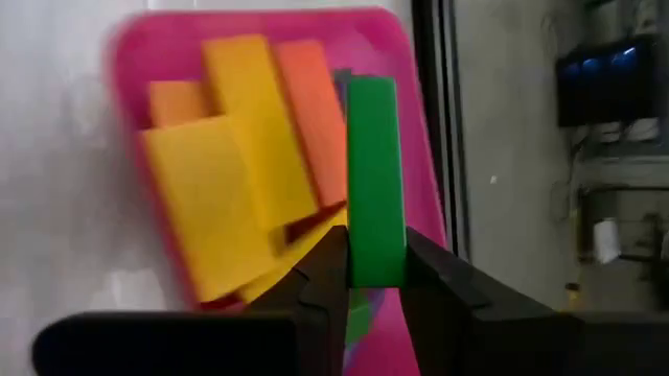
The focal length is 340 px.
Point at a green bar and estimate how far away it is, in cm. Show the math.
Location: (373, 157)
Endpoints: (370, 76), (379, 288)
Apparent size = sqrt((379 - 370)^2 + (288 - 76)^2) = 212 px
True size: about 5.8 cm
Depth = focal length * true size / apparent size = 340 * 5.8 / 212 = 9.3 cm
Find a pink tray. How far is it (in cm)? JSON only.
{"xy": [261, 30], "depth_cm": 13.3}
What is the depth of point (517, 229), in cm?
195.1
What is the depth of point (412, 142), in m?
0.18
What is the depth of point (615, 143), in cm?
219.8
